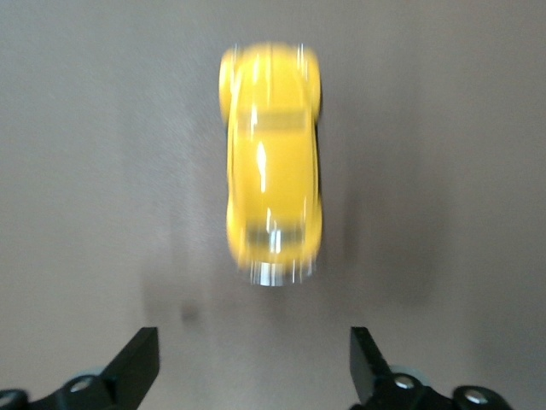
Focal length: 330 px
- Which is farther out, pixel 293,190 or pixel 455,301?
- Pixel 455,301
- Depth estimate for pixel 31,184, please. [meters] A rough figure will do.
- 0.17 m
- Straight-line distance, pixel 293,190 to pixel 78,263? [meters] A rough figure will do.
- 0.12 m
- Is pixel 70,264 less than 0.068 m out from the lens?
- No
- please estimate depth for pixel 78,263
[meters] A rough figure will do.
- 0.17 m
- Tell me how much more distant pixel 366,183 is than pixel 373,380. [meters] A rough figure will do.
- 0.06 m
